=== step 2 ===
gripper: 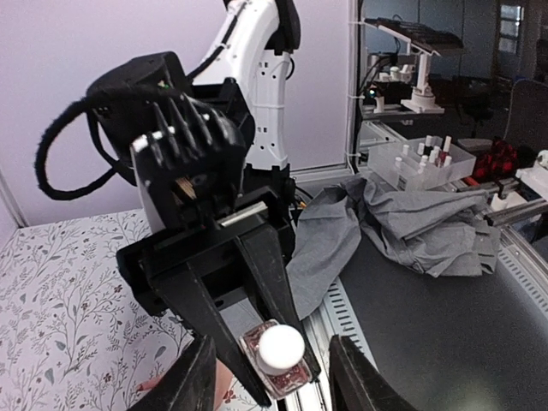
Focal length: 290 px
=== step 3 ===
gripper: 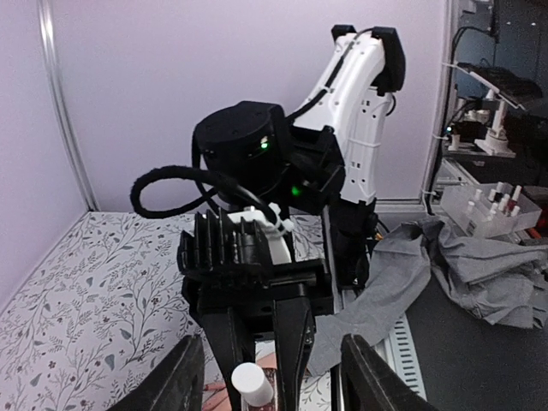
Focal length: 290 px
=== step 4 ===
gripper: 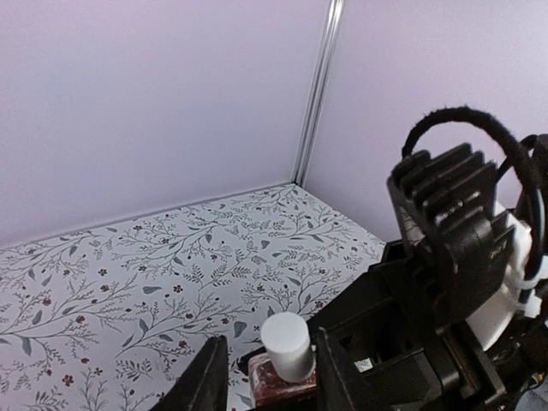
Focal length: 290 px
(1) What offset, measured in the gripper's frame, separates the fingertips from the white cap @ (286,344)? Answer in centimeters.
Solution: Estimate: 0.4 cm right, 1.0 cm up and 0.6 cm back.
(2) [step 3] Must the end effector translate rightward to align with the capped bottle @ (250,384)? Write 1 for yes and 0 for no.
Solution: 0
